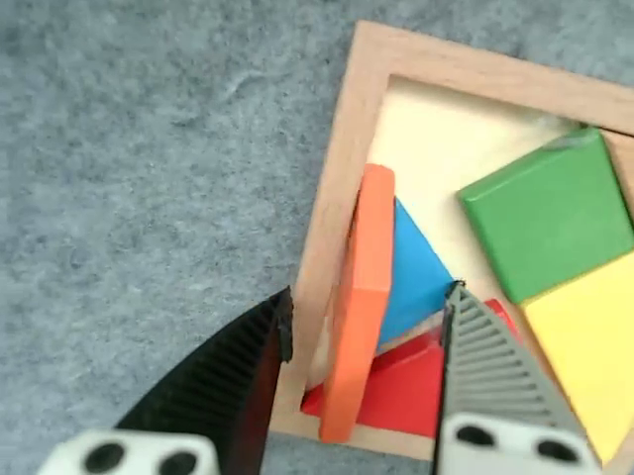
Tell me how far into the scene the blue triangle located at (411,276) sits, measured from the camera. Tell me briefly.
The z-distance from the camera to the blue triangle located at (411,276) is 12.3 cm.
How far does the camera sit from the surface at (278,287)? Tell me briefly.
The camera is separated from the surface at (278,287) by 13.5 cm.
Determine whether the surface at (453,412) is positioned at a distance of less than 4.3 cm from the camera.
No
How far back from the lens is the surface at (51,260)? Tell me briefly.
The camera is separated from the surface at (51,260) by 13.3 cm.
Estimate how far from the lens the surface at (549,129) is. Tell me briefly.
Measured from the camera, the surface at (549,129) is 11.3 cm away.
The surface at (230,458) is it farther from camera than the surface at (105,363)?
No
